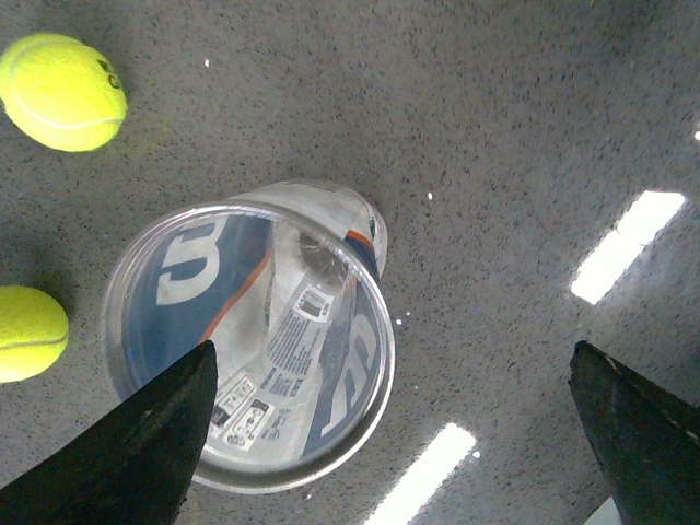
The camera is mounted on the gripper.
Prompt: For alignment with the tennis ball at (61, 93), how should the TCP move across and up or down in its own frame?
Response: The in-plane displacement from the gripper axis to the tennis ball at (61, 93) amounts to 0.176 m to the left and 0.032 m up.

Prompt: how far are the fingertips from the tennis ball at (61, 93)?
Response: The fingertips are 0.262 m from the tennis ball at (61, 93).

